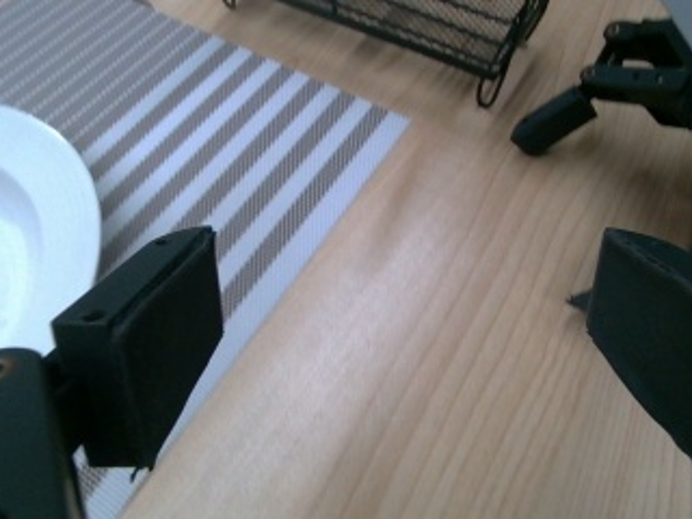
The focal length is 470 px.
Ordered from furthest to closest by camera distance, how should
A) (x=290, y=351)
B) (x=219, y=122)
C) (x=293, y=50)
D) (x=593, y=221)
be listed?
(x=293, y=50)
(x=219, y=122)
(x=593, y=221)
(x=290, y=351)

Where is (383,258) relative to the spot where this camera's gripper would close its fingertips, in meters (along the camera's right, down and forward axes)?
(0.002, -0.007, 0.122)

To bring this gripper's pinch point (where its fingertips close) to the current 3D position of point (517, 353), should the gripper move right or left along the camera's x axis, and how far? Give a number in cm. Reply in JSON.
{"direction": "right", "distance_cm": 6.0}

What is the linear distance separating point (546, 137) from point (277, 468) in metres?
0.209

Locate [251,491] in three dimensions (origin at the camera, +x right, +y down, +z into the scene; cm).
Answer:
(-3.7, 9.3, 18.9)

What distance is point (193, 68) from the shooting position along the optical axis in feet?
0.991

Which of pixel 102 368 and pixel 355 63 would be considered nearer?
pixel 102 368

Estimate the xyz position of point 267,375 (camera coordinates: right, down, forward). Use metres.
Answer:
(-0.035, 0.051, 0.210)

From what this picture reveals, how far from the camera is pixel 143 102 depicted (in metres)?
0.290

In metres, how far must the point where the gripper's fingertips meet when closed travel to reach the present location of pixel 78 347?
0.070

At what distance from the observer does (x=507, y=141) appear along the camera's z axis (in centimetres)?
26.2

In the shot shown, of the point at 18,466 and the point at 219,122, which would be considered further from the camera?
the point at 219,122

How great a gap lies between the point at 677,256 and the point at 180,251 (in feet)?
0.303

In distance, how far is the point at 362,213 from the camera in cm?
24.6

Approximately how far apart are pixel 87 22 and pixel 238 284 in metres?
0.236

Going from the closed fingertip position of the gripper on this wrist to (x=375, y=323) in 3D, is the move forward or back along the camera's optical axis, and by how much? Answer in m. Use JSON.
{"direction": "forward", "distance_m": 0.106}

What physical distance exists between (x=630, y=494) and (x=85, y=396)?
20.0 centimetres

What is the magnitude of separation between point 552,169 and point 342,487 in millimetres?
194

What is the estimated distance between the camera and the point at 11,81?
30.6 centimetres

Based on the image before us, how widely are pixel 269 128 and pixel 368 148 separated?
6.0cm

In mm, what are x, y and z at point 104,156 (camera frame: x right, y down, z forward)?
(-136, -58, 273)

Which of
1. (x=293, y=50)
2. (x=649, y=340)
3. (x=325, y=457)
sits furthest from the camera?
(x=293, y=50)

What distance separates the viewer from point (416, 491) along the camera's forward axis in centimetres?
18.5

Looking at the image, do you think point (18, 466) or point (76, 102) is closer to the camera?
point (18, 466)

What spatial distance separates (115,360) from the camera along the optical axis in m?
0.069

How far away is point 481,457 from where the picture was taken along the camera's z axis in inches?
7.44

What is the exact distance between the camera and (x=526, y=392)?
0.199 m
